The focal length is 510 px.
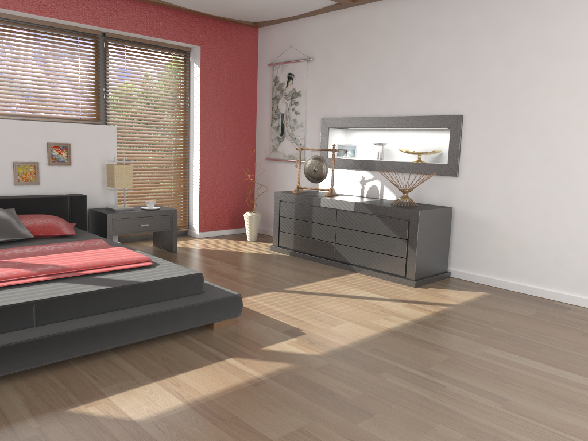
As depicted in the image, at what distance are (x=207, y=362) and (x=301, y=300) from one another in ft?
3.89

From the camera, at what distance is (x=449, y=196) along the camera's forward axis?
14.3 ft

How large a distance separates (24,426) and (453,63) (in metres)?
3.91

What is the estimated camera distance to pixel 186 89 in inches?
223

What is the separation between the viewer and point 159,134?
5559mm

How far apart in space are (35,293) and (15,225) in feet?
4.75

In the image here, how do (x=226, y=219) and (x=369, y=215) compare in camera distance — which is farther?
(x=226, y=219)

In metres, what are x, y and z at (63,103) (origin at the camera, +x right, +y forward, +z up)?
(-2.19, 4.83, 1.11)

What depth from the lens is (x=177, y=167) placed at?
5759 mm

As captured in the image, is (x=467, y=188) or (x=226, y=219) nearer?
(x=467, y=188)

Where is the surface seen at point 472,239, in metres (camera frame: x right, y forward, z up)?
(1.48, 4.23, -0.16)

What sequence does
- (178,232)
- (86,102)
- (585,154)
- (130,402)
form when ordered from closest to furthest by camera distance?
(130,402), (585,154), (86,102), (178,232)

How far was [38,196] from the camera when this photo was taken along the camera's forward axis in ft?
14.2

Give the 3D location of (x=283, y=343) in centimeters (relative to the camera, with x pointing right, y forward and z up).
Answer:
(-5, 276, -67)

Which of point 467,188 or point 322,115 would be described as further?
point 322,115

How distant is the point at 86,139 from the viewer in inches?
185

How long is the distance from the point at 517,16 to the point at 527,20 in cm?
10

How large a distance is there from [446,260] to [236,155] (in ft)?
9.27

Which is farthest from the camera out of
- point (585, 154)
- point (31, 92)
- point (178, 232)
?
point (178, 232)

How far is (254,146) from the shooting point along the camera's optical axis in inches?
243

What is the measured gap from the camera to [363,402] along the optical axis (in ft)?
7.05

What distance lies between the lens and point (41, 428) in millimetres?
1872

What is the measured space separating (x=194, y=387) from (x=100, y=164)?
3.19 m
